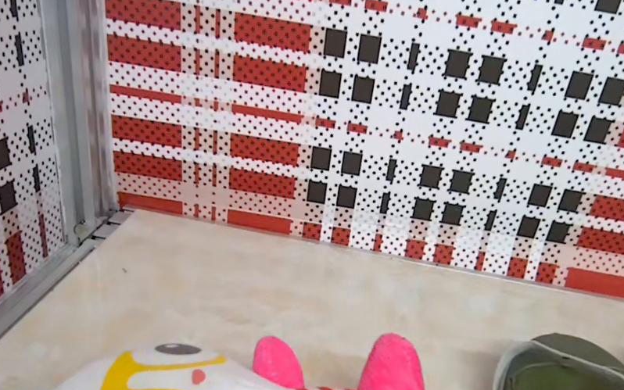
Between the spot at pixel column 547, row 219 and the spot at pixel column 482, row 348, what's the distance? Give it in m. Reply in plain English.
About 0.190 meters, straight-line.
Quick one: depth of the spot at pixel column 259, row 44? Give it in m. Reply in plain English.
0.486 meters or so.
Guess how far the spot at pixel column 49, row 151 is from the lens. Give it in m. Reply in plain English.
The spot at pixel column 49, row 151 sits about 0.491 meters away.
The spot at pixel column 178, row 41 — depth? Give it in m. Reply in plain English.
About 0.492 meters.
